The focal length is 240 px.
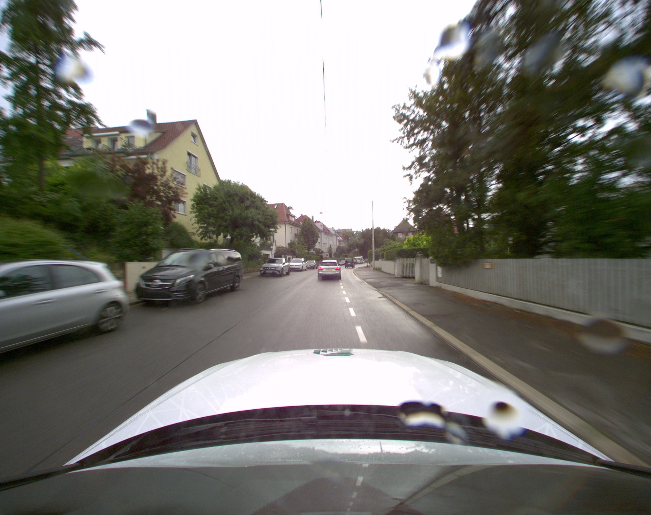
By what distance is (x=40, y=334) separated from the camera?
3942 millimetres

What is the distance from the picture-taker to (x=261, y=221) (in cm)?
2291

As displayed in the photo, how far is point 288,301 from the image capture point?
8.37m

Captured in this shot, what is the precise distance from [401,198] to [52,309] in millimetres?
10897

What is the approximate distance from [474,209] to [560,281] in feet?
11.3

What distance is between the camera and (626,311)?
3871 millimetres

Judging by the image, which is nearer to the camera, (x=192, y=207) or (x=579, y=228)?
(x=579, y=228)

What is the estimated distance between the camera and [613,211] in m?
3.89

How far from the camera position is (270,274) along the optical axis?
22101 mm

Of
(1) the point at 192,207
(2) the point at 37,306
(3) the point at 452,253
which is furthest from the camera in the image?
(1) the point at 192,207

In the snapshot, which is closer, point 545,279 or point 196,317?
point 545,279

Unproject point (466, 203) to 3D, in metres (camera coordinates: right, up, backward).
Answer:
(4.69, 1.78, -8.40)

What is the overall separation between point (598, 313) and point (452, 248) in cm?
453

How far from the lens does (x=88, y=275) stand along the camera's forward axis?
5.14m

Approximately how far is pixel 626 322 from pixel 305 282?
43.5 feet

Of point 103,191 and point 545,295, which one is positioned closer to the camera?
point 545,295

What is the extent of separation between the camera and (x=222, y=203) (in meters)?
21.0

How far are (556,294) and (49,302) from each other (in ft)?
30.9

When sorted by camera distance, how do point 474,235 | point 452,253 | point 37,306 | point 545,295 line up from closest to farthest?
point 37,306
point 545,295
point 474,235
point 452,253

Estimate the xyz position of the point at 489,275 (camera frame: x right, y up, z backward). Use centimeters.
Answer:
(469, -57, -715)

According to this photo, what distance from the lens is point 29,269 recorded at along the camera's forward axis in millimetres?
4209

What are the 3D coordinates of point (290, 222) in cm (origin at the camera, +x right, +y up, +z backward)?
(-904, 747, -5551)

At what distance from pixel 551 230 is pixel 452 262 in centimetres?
345
